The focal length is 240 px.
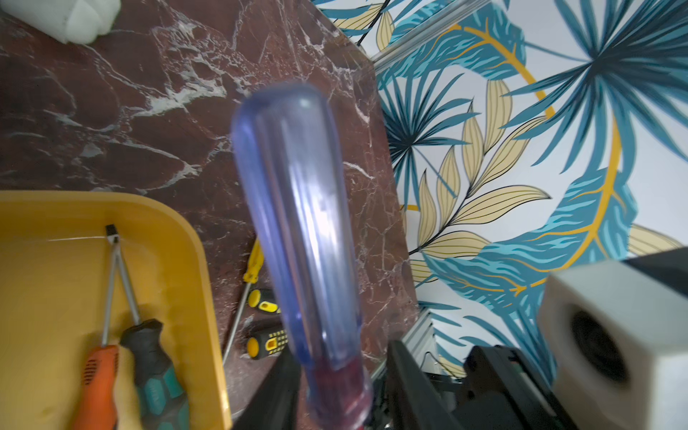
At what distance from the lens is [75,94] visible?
7.72 inches

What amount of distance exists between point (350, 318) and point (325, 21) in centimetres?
63.9

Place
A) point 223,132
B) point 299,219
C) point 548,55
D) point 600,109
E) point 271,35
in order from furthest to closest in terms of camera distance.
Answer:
point 548,55
point 600,109
point 271,35
point 223,132
point 299,219

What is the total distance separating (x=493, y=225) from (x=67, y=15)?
0.754 metres

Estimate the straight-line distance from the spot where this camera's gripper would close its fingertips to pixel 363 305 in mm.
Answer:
390

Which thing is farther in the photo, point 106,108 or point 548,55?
point 548,55

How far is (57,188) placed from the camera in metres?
0.179

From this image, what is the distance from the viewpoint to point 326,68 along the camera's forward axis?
0.511 m

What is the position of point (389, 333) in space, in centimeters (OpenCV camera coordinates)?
(9.9, 24.1, 52.0)

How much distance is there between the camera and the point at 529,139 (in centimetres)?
56.6

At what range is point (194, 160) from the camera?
26.1 centimetres

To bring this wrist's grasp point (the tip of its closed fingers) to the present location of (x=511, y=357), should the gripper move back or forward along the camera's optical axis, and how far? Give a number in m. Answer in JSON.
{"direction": "forward", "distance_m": 0.035}

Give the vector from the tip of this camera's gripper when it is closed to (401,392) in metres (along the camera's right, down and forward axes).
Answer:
(0.018, 0.001, -0.021)

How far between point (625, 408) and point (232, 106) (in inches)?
14.88

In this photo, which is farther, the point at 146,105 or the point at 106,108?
the point at 146,105

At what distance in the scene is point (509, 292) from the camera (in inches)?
23.81

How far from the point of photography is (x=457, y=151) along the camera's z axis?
2.168ft

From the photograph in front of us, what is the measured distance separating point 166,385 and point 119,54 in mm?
276

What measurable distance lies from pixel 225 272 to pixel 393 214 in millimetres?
476

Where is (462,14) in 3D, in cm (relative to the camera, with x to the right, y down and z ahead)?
(31.3, -49.2, 63.3)

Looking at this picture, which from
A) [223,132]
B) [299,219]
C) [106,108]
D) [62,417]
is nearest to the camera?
[299,219]

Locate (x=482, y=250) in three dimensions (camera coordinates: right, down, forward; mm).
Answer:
(367, 89, 637)

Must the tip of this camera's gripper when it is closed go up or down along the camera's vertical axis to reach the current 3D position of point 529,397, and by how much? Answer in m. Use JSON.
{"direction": "down", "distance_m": 0.029}

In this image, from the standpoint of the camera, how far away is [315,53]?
1.597 ft

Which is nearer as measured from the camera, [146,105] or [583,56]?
[146,105]

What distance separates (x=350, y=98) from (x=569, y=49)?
18.97 inches

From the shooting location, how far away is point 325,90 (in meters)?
0.492
